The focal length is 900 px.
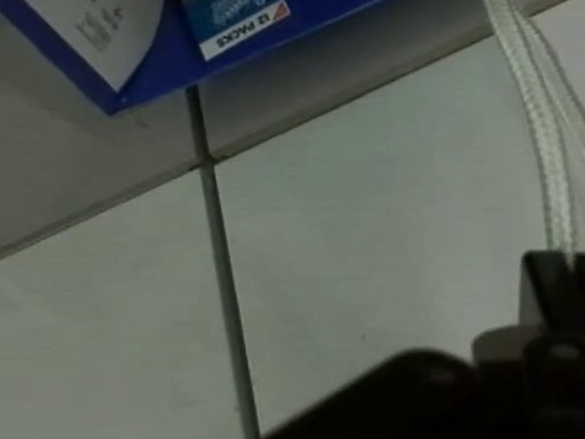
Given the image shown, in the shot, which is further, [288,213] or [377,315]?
[288,213]

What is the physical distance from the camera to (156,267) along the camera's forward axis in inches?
17.29

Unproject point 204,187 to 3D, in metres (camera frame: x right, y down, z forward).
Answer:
(-0.042, -0.016, 0.455)

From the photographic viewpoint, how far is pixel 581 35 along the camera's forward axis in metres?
0.406

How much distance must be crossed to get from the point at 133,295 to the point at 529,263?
0.299 metres

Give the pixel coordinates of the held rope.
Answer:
(524, 64)

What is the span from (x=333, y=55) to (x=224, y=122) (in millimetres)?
66

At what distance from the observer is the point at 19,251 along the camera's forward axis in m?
0.486

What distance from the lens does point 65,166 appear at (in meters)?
0.509

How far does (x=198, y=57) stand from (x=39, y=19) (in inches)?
2.82

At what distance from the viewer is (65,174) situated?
0.505 metres

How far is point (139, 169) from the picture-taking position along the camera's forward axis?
0.484m

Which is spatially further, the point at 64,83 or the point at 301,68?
the point at 64,83

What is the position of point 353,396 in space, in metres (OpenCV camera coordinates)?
(0.008, 0.023, 0.116)

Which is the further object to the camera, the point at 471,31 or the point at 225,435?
the point at 471,31

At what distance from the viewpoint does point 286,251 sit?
0.411 m

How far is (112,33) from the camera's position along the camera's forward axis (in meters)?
0.426

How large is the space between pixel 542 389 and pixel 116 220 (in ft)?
1.225
